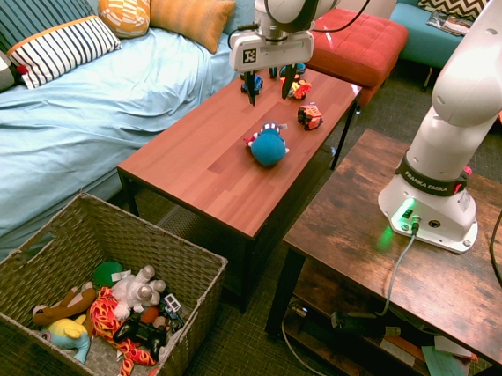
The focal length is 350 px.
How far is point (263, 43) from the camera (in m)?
0.750
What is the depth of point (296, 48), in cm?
78.8
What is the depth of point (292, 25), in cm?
59.3
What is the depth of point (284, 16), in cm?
58.5
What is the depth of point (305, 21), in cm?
58.8
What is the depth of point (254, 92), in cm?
83.3
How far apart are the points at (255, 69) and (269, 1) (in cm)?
20.6
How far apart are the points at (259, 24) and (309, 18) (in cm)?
16.6
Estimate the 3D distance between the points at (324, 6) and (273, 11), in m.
0.097
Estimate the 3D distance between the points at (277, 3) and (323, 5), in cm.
8.9
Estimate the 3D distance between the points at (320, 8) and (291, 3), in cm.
6.4
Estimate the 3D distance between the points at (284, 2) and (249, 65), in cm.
21.2
